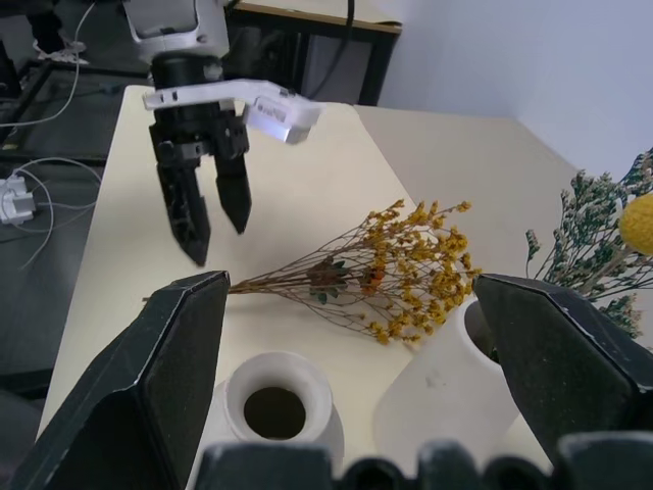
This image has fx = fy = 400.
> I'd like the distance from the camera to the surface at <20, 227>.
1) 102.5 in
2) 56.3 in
2) 56.3 in
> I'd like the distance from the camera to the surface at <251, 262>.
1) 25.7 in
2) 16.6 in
2) 16.6 in
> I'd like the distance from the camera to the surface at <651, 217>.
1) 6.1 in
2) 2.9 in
1) 6.1 in
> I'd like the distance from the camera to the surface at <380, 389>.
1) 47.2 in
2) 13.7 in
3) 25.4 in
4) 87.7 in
2) 13.7 in
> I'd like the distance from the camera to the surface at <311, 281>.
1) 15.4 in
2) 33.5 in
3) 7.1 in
1) 15.4 in
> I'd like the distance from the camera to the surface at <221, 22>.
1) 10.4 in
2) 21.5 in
1) 10.4 in
